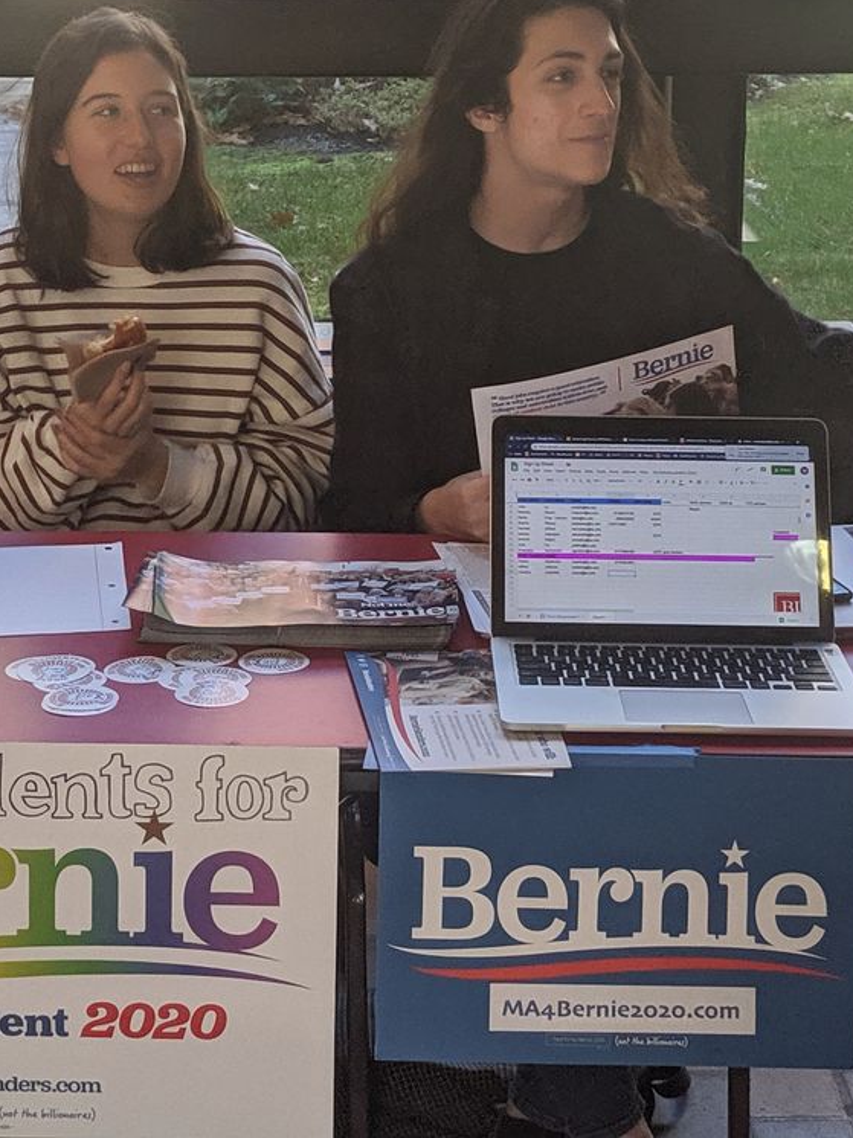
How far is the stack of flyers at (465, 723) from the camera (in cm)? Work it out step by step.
Endpoints: (365, 761), (571, 761)
Real size ≈ 22.1 cm
Apparent size = 571 − 365 = 206 px
Focal length ≈ 1820 px
Distance = focal length × real size ÷ apparent size = 1820 × 22.1 ÷ 206 = 195.3 cm
